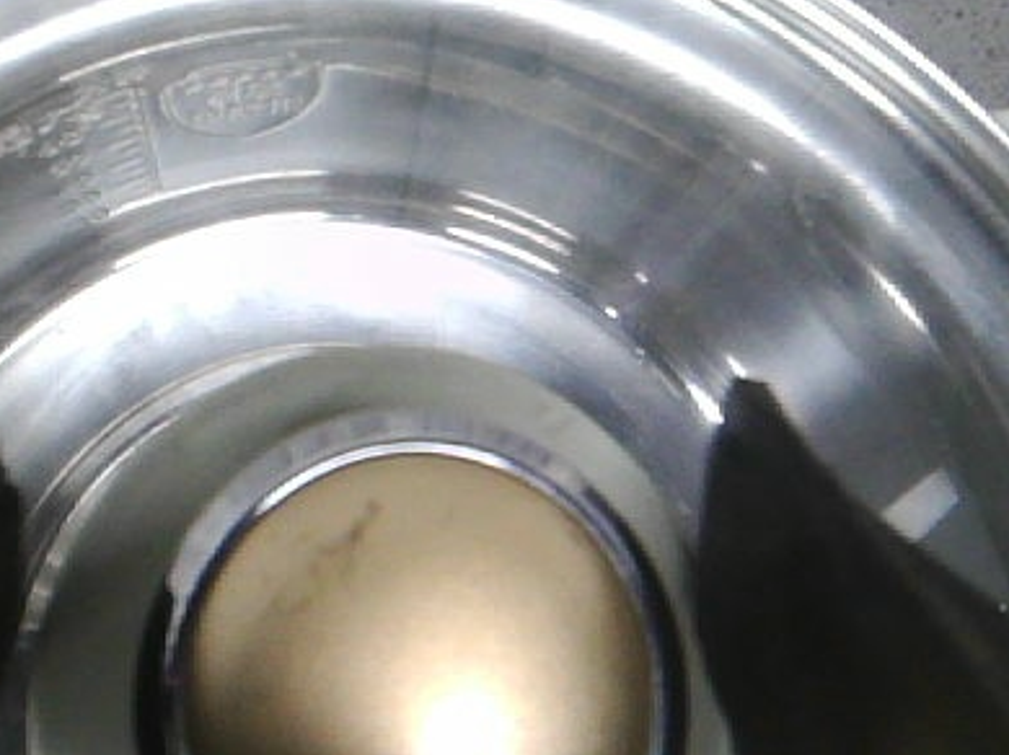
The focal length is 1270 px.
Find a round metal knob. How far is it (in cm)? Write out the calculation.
Location: (417, 676)
Endpoints: (179, 689), (650, 689)
Span in the image = 650 − 179 = 471 px
True span ≈ 3.8 cm
Distance from the camera = focal length × true span ÷ span in the image = 1270 × 3.8 ÷ 471 = 10.2 cm
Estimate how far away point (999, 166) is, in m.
0.189
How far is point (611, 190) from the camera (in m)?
0.218
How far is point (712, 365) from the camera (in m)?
0.225
